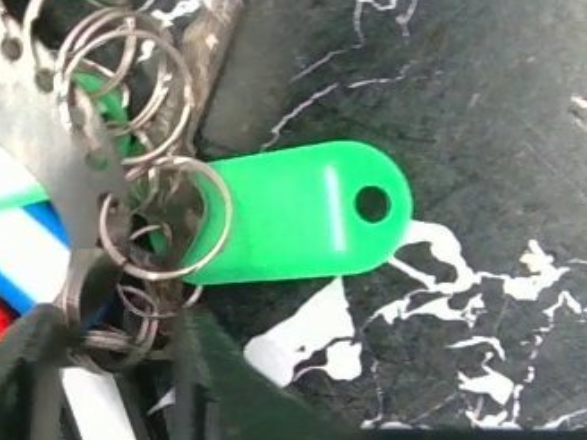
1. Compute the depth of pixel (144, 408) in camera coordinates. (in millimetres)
Approx. 159 millimetres.
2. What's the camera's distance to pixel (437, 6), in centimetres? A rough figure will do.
Approx. 13 centimetres.
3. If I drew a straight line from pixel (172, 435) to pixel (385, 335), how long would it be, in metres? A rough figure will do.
Approx. 0.05 metres.
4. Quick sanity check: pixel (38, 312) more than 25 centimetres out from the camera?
No.
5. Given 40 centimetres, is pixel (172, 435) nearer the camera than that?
Yes.
